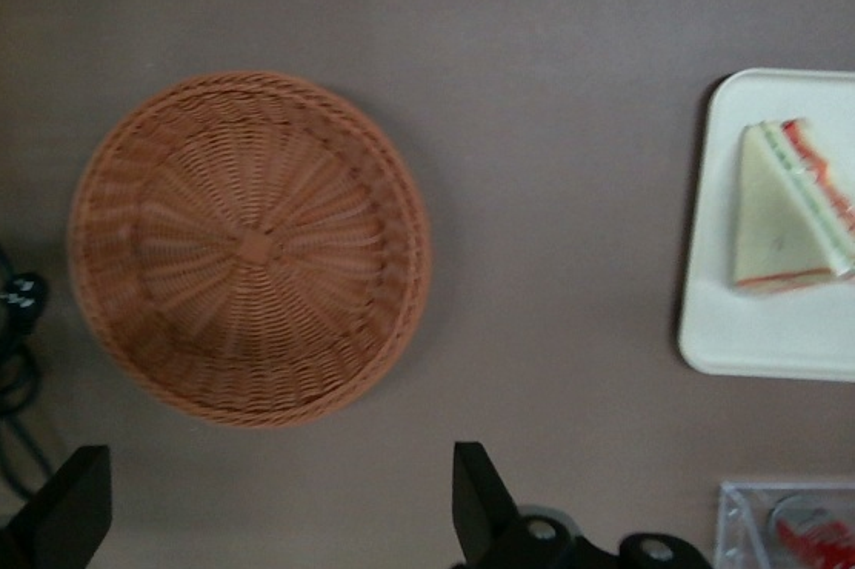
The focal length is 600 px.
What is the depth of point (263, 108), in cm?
49.2
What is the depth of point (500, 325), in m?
0.534
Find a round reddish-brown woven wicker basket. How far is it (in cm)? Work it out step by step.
Location: (251, 243)
Edge pixels: (69, 249), (429, 249)
Span in the image = 429 - 69 = 360 px
Actual span: about 28.7 cm
Distance from the camera = focal length * actual span / span in the image = 600 * 28.7 / 360 = 47.8 cm
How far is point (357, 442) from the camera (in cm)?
55.2
